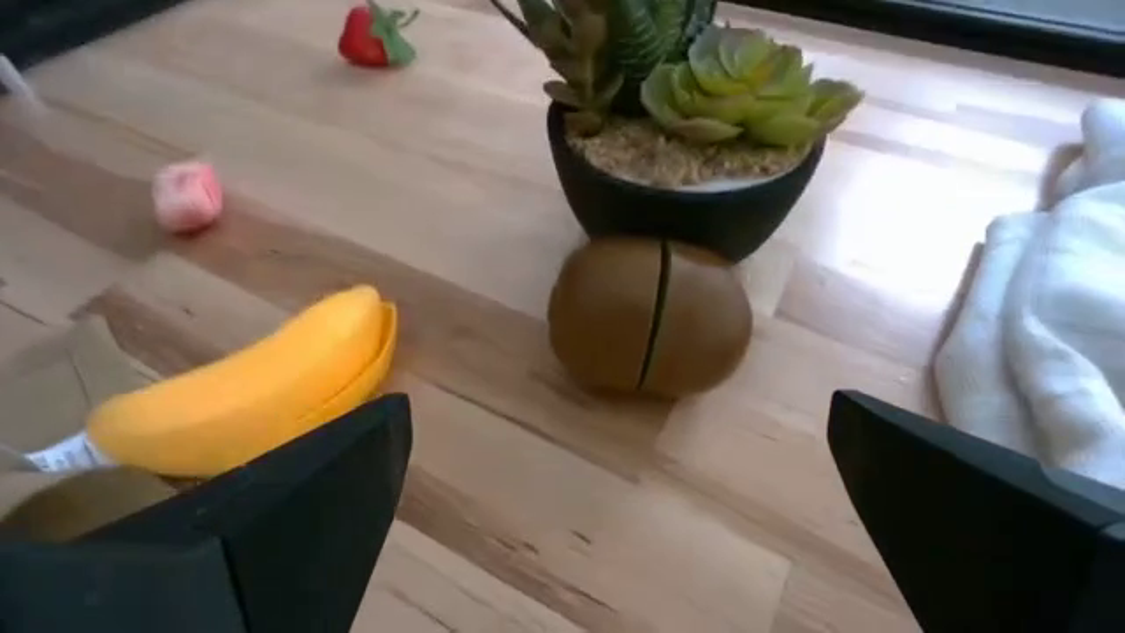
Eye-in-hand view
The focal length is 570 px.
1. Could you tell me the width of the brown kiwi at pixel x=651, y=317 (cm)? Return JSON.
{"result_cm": 6.3}
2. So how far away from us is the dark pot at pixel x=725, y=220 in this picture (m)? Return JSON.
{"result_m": 0.186}
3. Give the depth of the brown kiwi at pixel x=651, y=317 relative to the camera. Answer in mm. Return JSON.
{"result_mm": 169}
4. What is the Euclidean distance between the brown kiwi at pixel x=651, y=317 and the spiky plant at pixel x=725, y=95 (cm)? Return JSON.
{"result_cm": 7.7}
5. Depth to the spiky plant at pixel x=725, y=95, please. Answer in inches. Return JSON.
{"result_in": 7.2}
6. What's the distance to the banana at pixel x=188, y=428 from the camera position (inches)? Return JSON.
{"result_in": 6.4}
